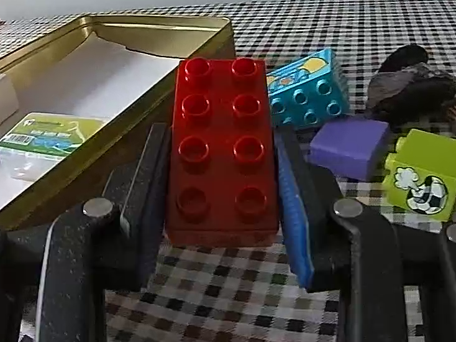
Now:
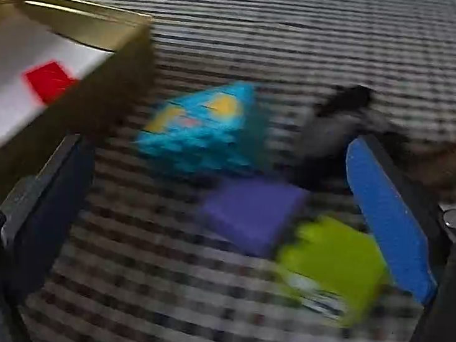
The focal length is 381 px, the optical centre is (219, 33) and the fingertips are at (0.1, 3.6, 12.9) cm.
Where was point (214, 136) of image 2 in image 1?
[312, 87]
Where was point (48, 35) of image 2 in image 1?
[126, 51]
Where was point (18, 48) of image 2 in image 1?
[98, 62]
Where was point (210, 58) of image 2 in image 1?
[278, 56]
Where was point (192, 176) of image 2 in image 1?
[296, 125]
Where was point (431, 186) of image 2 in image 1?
out of view
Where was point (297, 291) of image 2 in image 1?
[403, 193]
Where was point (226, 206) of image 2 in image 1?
[330, 141]
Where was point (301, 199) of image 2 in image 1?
[388, 129]
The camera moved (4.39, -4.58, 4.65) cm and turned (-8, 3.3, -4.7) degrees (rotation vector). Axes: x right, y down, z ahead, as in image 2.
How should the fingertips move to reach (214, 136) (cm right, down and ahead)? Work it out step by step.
In image 1: (312, 87)
Lens distortion: small
Corrected for the turn = (312, 87) rotated by (8, -3.3, 4.7) degrees = (286, 40)
Shift in y = 40 - 136 = -96 px
Pixels from centre = 40 - 33 = 7 px
Depth = (focal length × move down - pixels from centre × move ahead) / shift = (381 × (-4.58) - 7 × 4.65) / (-96) = (-1744.98 - 32.55) / (-96) = -1777.53 / (-96) = 18.5 cm
Right of the camera = (x - centre x) × depth / focal length = (214 - 219) × 18.5 / 381 = -0.2 cm
Down from the camera = (y - centre y) × depth / focal length = (136 - 33) × 18.5 / 381 = 5.0 cm
From the fingertips = (right, down, depth) - fingertips = (-0.2, 5.0, 18.5) - (0.1, 3.6, 12.9) = (-0.3, 1.4, 5.6) cm
Is that point where the fingertips would close? no
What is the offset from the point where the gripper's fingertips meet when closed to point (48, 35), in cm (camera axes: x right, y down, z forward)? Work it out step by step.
In image 1: (126, 51)
Lens distortion: too large to triangulate
Estimated depth ≈ 33.7 cm
Right of the camera ≈ -16.2 cm
Down from the camera ≈ 0.2 cm
From the fingertips = (right, down, depth) - fingertips = (-16.2, 0.2, 33.7) - (0.1, 3.6, 12.9) = (-16.3, -3.4, 20.8) cm
Is that point where the fingertips would close? no
